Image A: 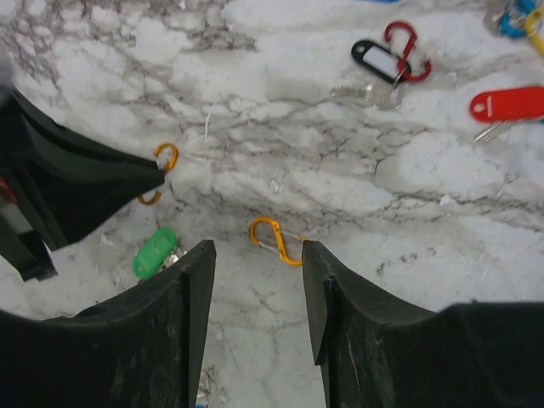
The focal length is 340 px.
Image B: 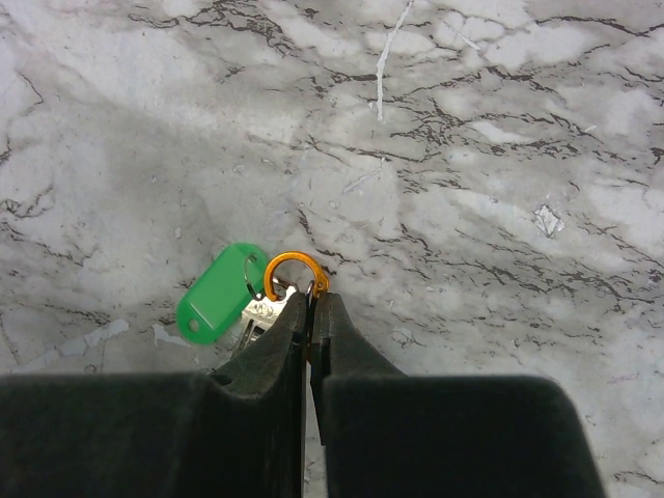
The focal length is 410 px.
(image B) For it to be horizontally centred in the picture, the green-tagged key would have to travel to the right.
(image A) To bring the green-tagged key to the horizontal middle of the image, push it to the right.
